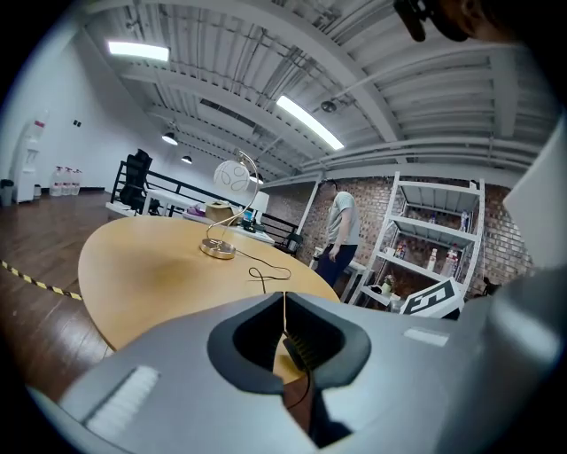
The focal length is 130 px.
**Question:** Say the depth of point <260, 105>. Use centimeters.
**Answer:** 217.5 centimeters

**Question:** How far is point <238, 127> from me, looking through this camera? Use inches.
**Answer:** 103.2 inches

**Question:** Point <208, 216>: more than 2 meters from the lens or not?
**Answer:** no

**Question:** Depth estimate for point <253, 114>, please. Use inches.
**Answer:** 87.3 inches

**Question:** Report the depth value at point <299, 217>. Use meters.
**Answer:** 3.734 meters

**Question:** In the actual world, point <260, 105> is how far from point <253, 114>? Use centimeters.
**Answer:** 26.9 centimeters

